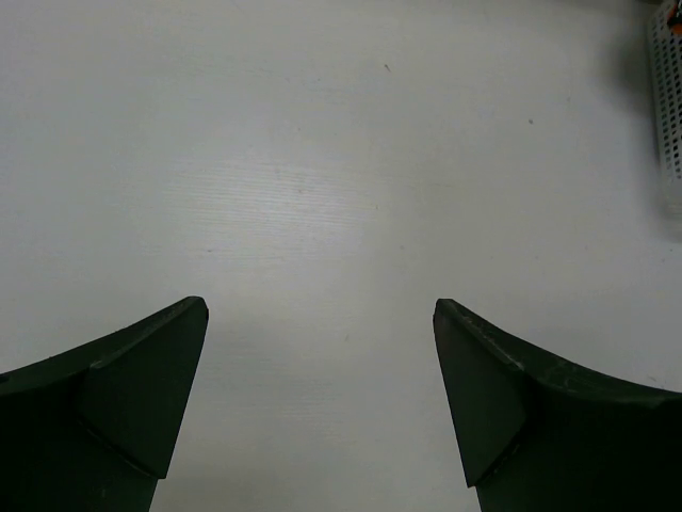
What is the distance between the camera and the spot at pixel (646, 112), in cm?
59.6
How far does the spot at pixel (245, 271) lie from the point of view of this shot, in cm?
44.1
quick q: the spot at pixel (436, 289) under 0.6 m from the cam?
yes
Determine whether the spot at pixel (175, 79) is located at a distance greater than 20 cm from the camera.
yes
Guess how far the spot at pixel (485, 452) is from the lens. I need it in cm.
10.0
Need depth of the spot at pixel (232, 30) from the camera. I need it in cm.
47.1
